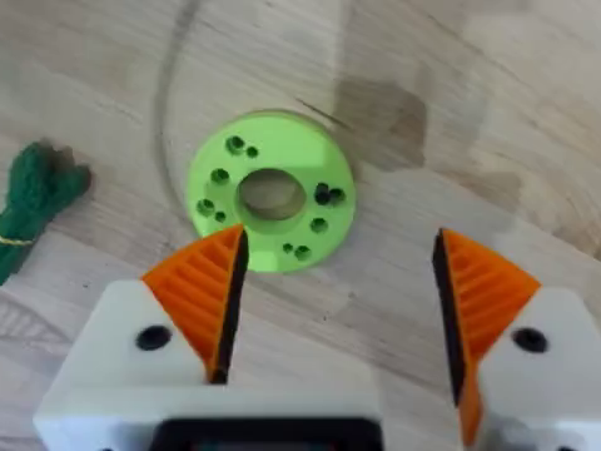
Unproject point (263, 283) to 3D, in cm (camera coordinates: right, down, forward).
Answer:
(-2.3, 3.6, 28.8)

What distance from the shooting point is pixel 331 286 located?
0.287 meters

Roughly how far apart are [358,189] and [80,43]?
0.160 metres

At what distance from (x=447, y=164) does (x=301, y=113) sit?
0.280ft

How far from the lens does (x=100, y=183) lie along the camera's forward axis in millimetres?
264

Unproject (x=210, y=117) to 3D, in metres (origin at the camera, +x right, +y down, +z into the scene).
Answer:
(-0.047, -0.057, 0.245)

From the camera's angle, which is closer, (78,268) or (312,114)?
(312,114)

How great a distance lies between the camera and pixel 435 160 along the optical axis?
0.249 meters

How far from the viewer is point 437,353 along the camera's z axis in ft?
1.005

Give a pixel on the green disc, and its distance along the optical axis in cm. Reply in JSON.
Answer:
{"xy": [274, 193], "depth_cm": 25.9}

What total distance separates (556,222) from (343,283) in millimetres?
132

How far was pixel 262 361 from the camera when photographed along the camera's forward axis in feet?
1.035

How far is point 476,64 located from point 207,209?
0.160 m

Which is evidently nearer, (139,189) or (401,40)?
(401,40)

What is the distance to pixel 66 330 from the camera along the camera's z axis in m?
0.312

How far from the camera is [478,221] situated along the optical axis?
0.263 m

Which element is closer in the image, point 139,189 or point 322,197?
point 322,197

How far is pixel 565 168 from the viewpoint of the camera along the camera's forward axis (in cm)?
24.7
